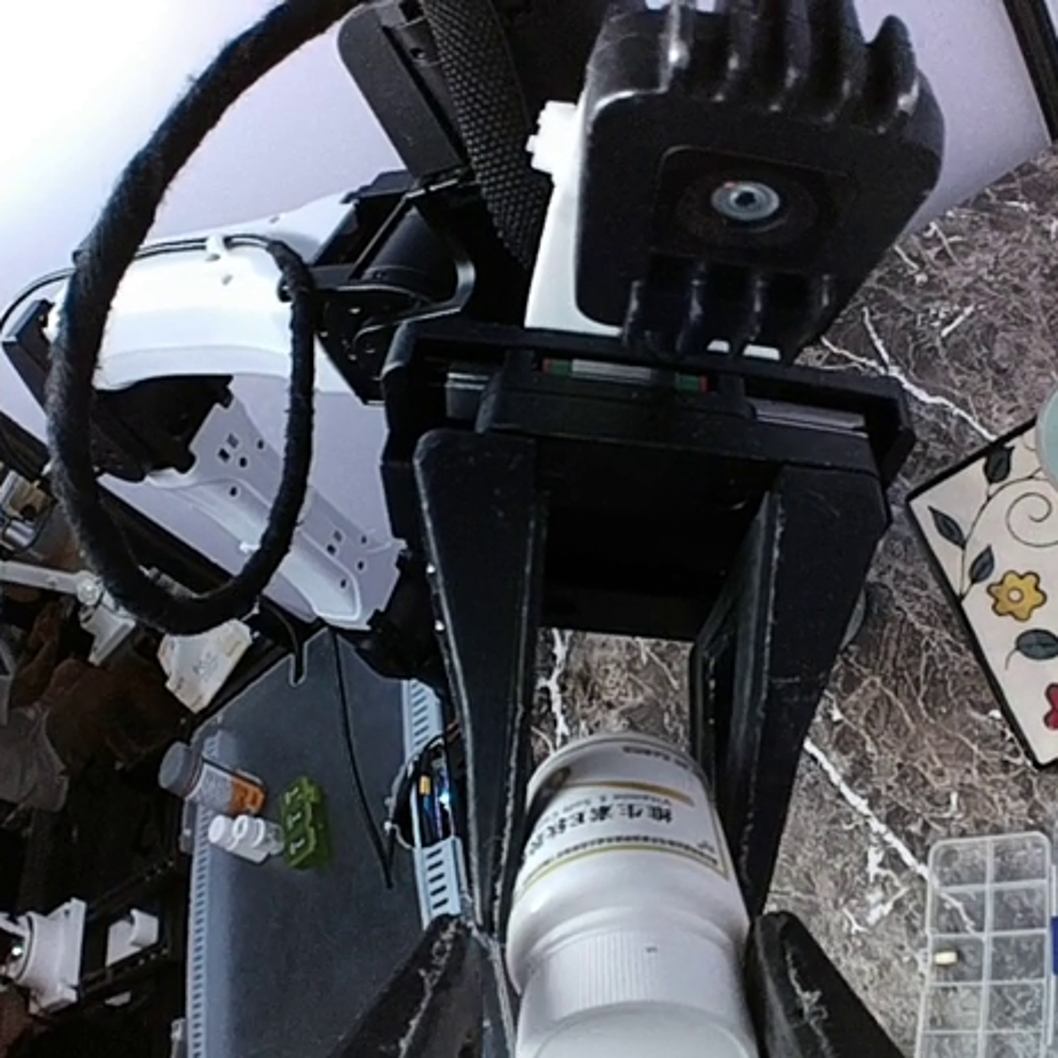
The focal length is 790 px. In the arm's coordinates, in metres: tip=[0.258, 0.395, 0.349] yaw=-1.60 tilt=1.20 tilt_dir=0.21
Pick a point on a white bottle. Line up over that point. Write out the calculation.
White bottle: at (628, 921)
Where the gripper would land: (613, 949)
Gap right in the image ≈ 0.009 m
Gap up in the image ≈ 0.001 m
Image right, in the arm's axes = (cos(yaw), sin(yaw)) = (cos(-1.60), sin(-1.60)) = (-0.029, -1.000)
Image up, in the arm's axes = (-sin(yaw), cos(yaw)) = (1.000, -0.029)
Move = gap right × image right + gap up × image up = 0.009 × (-0.029, -1.000) + 0.001 × (1.000, -0.029) = (0.001, -0.009) m
New position = tip + move = (0.258, 0.395) + (0.001, -0.009) = (0.259, 0.386) m
Length of the move = √(0.001² + (-0.009)²) = 0.009 m
Lined up before moving (within 0.02 m)? 0.009 < 0.02, so yes
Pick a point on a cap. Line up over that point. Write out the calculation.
Cap: at (635, 1013)
Where the gripper would land: (613, 949)
Gap right in the image ≈ 0.011 m
Gap up in the image ≈ -0.011 m
Image right, in the arm's axes = (cos(yaw), sin(yaw)) = (cos(-1.60), sin(-1.60)) = (-0.029, -1.000)
Image up, in the arm's axes = (-sin(yaw), cos(yaw)) = (1.000, -0.029)
Move = gap right × image right + gap up × image up = 0.011 × (-0.029, -1.000) + (-0.011) × (1.000, -0.029) = (-0.011, -0.011) m
New position = tip + move = (0.258, 0.395) + (-0.011, -0.011) = (0.247, 0.384) m
Length of the move = √((-0.011)² + (-0.011)²) = 0.016 m
Lined up before moving (within 0.02 m)? 0.016 < 0.02, so yes
